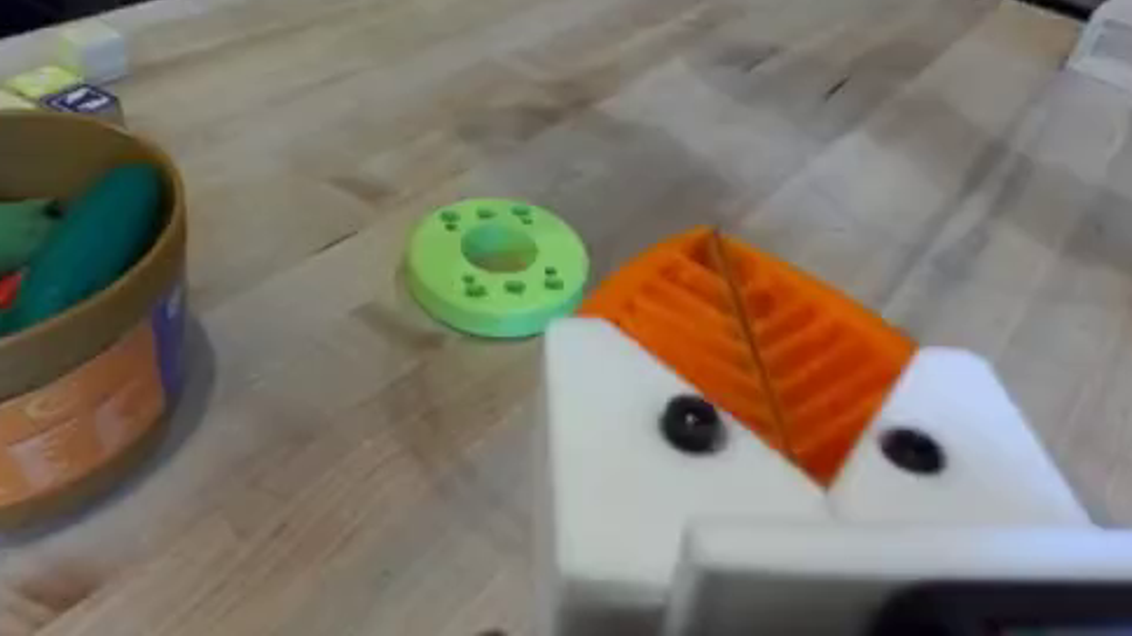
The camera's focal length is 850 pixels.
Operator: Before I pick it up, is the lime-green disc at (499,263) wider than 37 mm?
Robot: Yes
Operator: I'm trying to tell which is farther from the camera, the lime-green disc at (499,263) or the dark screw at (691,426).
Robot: The lime-green disc
